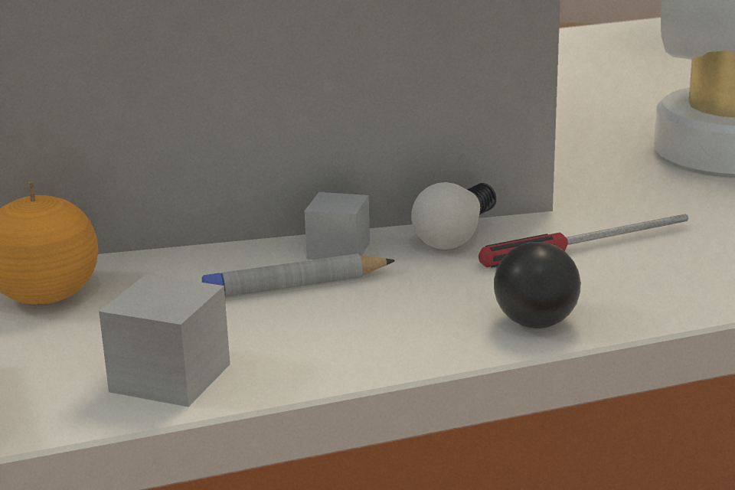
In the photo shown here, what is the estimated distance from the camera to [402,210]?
0.75 m

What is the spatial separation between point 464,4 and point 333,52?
0.08 m

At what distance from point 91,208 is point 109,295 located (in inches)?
2.57

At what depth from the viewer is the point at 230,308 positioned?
26.00 inches

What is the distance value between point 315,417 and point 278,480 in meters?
1.47

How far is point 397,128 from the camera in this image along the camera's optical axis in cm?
73.4

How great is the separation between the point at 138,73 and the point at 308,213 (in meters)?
0.12

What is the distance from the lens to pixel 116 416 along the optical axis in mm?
564

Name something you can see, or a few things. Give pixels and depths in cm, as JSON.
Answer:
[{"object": "bulb", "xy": [450, 213], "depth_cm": 70.1}, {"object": "ball", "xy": [537, 285], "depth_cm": 60.7}]

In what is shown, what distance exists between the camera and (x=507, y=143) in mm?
750

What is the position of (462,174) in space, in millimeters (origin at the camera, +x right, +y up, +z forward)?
(56, 42, 752)

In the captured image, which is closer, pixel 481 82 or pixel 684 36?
pixel 481 82

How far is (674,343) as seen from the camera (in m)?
0.62

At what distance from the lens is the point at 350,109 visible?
724mm

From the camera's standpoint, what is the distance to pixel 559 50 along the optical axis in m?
1.11

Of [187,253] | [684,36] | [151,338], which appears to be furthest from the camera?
[684,36]

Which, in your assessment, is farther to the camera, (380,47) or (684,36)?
(684,36)

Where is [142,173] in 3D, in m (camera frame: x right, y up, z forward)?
(-0.127, 0.040, 0.716)
